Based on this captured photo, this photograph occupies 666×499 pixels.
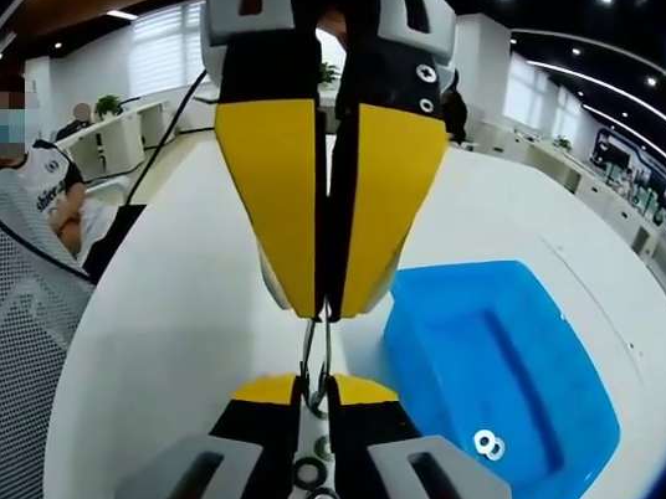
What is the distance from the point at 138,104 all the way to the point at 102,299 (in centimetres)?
474.5

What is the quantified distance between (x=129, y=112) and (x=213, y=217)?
3.376 metres

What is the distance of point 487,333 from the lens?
0.174m

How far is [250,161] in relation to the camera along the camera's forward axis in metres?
0.046

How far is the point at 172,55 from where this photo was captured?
8.851 feet

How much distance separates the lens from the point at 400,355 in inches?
5.44

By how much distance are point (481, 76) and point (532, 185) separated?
3.805 metres

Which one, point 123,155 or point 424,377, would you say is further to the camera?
point 123,155

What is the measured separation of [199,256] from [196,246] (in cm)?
1.6

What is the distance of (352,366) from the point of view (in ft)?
0.497

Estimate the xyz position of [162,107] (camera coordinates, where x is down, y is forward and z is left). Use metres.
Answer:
(-2.103, 2.807, 2.436)

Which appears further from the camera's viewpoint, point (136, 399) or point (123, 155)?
point (123, 155)

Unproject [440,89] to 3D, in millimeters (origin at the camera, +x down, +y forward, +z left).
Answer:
(-38, 51, -26)

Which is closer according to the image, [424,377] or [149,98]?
[424,377]

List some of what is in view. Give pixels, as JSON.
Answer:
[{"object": "thin metal tweezers", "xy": [327, 349]}]

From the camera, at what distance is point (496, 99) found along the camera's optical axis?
315.4 cm

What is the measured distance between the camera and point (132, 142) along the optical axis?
7.633ft

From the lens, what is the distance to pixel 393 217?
5.2 cm
